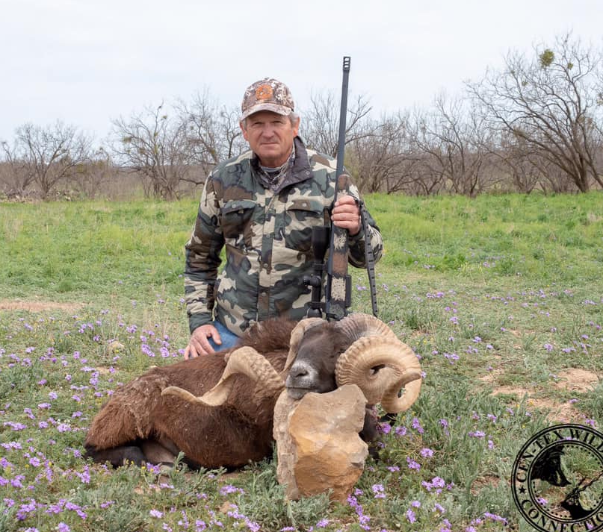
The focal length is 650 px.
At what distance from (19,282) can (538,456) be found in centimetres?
929

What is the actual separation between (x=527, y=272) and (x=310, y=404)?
30.7ft

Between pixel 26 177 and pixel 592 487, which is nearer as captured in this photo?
pixel 592 487

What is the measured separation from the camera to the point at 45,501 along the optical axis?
355cm

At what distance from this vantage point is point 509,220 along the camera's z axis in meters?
18.4

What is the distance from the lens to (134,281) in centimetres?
1109

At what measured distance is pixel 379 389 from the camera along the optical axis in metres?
3.79

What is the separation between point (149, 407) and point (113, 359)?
231 cm

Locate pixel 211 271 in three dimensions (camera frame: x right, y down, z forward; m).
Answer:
(-0.77, 0.04, 5.52)

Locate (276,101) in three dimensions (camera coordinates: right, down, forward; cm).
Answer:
(-18, -120, 472)

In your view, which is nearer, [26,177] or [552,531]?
[552,531]

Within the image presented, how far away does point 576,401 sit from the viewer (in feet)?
18.0

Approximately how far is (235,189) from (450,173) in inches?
1234

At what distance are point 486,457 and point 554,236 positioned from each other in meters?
12.2

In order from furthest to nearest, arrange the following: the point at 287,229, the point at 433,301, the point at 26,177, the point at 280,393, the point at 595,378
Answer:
the point at 26,177, the point at 433,301, the point at 595,378, the point at 287,229, the point at 280,393

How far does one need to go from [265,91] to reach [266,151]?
0.45m

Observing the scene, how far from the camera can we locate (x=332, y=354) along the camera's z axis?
381 centimetres

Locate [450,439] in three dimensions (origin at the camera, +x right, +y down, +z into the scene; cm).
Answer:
(98, 115, 428)

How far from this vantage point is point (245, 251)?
16.6 ft

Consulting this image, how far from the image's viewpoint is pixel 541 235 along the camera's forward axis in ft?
50.7

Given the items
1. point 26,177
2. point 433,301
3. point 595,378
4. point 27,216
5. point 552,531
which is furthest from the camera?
point 26,177

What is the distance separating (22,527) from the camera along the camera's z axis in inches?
127

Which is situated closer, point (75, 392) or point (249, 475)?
point (249, 475)
